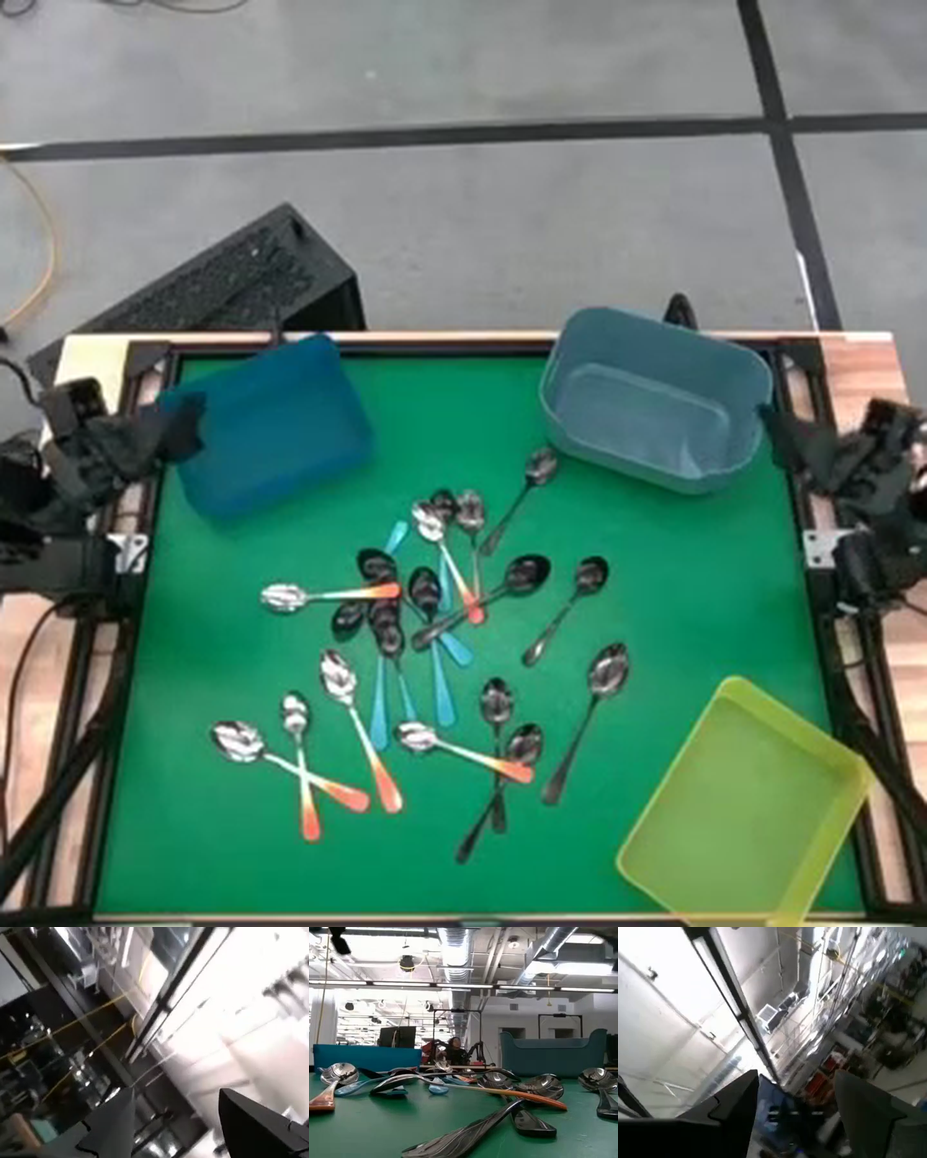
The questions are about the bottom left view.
is the surface at (x=96, y=1042) closer than 2 meters to the camera
No.

Give the depth of the surface at (x=37, y=1027) relative to the camera.
About 4.5 meters.

Which is at a greater distance from the camera, the surface at (x=62, y=1071) or the surface at (x=272, y=954)?
The surface at (x=62, y=1071) lies farther out.

